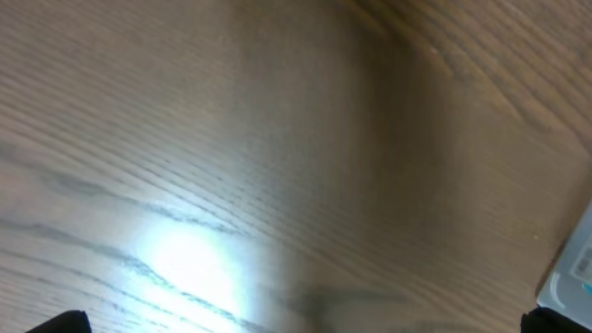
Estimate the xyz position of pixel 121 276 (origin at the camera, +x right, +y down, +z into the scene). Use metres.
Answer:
(-0.131, 0.083, 0.316)

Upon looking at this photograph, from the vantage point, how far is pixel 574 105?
340mm

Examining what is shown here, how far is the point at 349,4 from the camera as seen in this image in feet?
0.992

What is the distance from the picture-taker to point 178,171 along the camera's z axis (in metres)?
0.308

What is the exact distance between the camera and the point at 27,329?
313 millimetres

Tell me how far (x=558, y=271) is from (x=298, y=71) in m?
0.296

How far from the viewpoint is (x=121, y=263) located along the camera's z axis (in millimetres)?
314

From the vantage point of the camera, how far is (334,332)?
34.8cm

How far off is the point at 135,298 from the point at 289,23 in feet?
0.777

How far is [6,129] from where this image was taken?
28.8 cm

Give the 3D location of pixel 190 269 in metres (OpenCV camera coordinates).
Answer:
(-0.081, 0.080, 0.322)

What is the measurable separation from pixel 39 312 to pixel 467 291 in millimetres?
349

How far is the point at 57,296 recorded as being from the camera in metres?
0.312

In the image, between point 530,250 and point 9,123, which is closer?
point 9,123

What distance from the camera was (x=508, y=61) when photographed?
326 millimetres

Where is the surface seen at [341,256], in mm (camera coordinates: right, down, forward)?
(38, 75, 336)

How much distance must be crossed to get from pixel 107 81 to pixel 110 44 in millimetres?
25

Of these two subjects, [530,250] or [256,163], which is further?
[530,250]

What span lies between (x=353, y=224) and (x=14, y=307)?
26.0cm

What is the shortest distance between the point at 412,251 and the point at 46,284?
0.936ft

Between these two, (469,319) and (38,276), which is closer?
(38,276)

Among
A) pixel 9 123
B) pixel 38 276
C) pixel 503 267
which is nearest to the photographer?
pixel 9 123

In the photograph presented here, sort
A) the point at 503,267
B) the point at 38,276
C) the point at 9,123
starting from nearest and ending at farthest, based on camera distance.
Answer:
1. the point at 9,123
2. the point at 38,276
3. the point at 503,267
